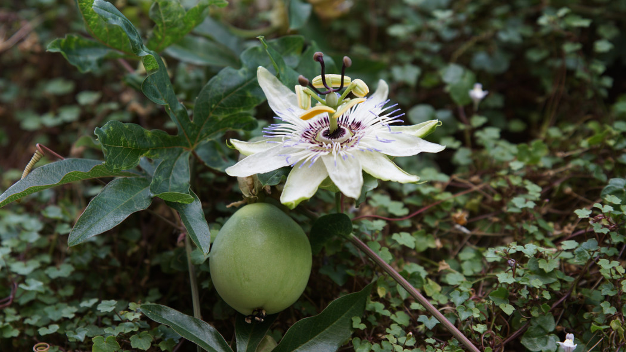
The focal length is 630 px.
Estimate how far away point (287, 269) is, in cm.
24.4
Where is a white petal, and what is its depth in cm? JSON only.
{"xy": [402, 145], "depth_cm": 25.4}
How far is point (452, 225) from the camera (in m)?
0.317
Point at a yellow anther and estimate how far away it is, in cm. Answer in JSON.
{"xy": [331, 80], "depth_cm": 26.5}
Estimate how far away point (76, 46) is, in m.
0.313
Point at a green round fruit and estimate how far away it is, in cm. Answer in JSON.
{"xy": [260, 259], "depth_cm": 24.1}
